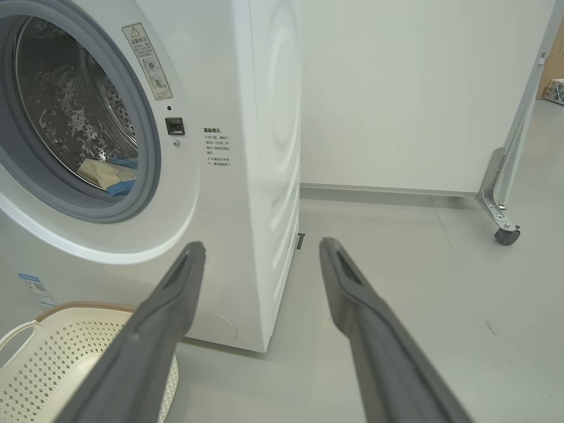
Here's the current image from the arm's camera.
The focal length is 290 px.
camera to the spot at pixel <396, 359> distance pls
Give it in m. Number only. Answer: 0.064
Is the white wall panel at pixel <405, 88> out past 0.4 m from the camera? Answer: yes
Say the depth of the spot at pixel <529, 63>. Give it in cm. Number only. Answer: 74.0
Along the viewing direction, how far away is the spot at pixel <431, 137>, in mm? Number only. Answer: 882
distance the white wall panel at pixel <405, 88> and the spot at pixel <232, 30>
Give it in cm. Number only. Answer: 68.8
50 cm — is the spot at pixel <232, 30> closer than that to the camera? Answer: yes
